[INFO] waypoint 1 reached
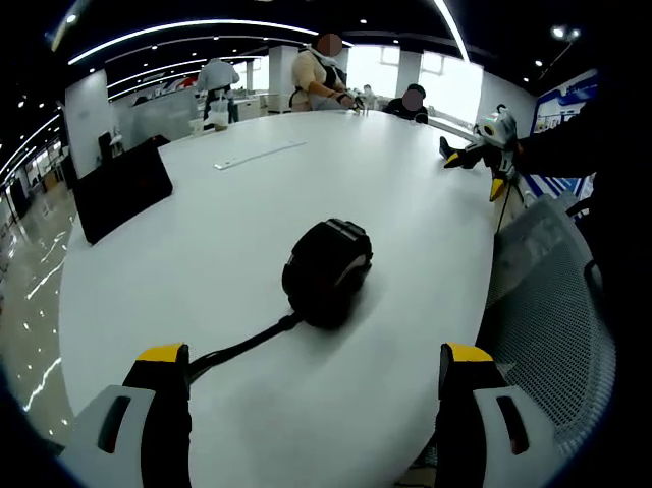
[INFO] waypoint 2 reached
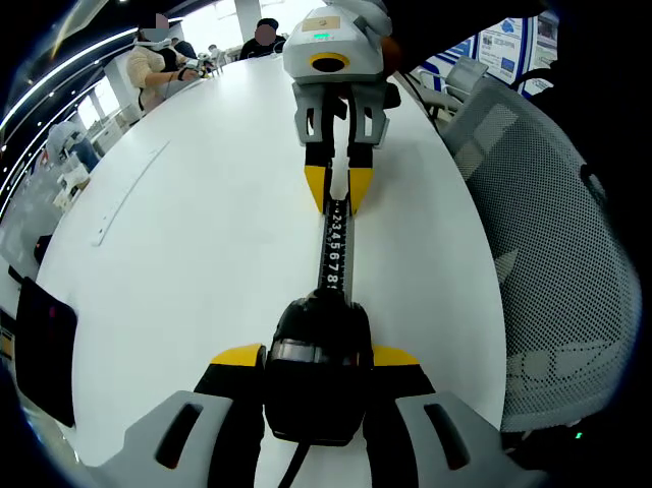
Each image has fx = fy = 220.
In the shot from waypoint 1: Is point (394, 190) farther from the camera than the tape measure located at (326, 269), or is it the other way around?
Point (394, 190)
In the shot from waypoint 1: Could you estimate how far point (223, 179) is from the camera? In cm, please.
~42.3 cm
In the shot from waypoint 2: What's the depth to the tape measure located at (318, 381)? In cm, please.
~7.3 cm
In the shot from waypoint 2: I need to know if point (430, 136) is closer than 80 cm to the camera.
Yes
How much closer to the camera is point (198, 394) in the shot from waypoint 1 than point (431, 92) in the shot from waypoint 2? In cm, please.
130.6 cm
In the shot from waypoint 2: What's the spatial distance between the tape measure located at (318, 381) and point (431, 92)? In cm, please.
~229.0 cm
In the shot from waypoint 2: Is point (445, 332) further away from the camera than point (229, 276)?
No
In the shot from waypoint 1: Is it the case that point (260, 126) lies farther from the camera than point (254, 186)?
Yes
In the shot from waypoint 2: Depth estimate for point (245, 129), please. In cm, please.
~34.9 cm
